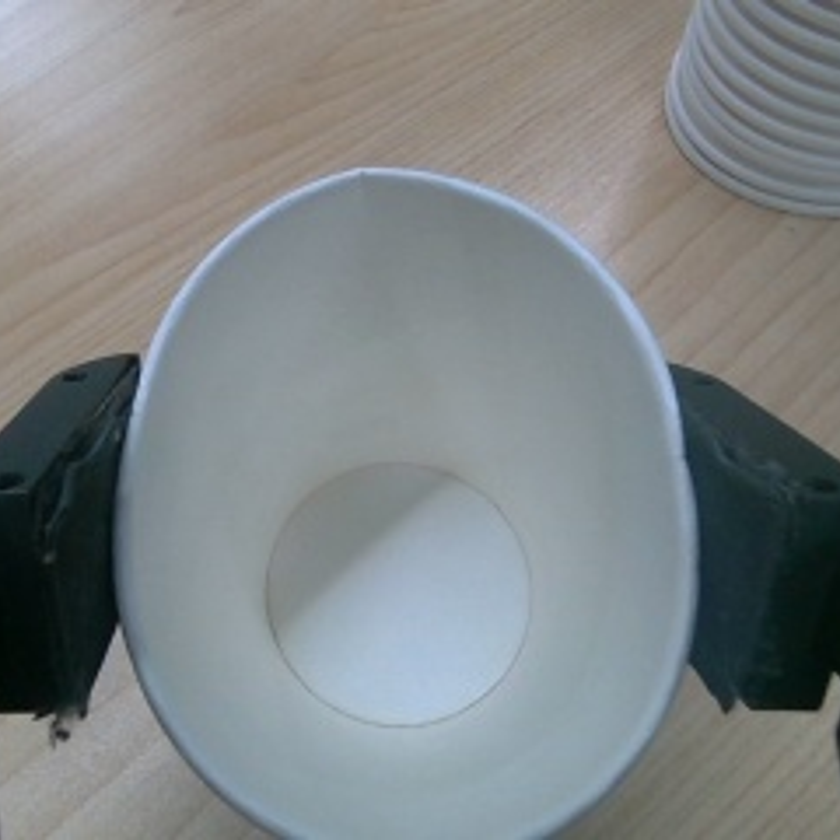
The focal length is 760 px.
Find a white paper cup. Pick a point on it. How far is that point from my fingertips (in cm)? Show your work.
Where the fingertips would meet: pixel (397, 470), depth: about 11.4 cm
White paper cup: pixel (407, 547), depth: about 15.2 cm
Forward = object depth - fingertip depth = 15.2 - 11.4 = 3.8 cm
Right of the fingertips: about 0.5 cm
Down from the fingertips: about 1.8 cm
Total distance = sqrt(forward^2 + right^2 + down^2) = sqrt(3.8^2 + 0.5^2 + 1.8^2) = 4.2 cm
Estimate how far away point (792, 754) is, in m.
0.137
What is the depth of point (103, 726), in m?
0.154
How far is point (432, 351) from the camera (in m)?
0.121
